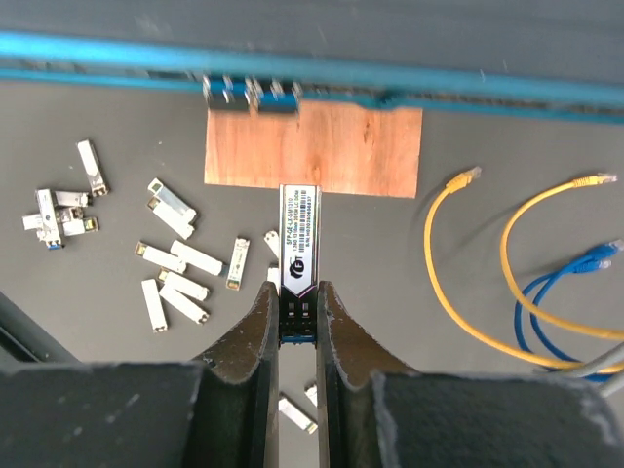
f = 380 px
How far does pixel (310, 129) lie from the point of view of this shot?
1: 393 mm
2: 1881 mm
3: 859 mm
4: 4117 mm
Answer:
1
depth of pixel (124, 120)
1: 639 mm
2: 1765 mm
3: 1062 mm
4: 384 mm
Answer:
4
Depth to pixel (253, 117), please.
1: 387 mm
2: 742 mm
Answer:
1
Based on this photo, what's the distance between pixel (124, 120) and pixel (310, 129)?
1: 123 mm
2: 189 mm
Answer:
2
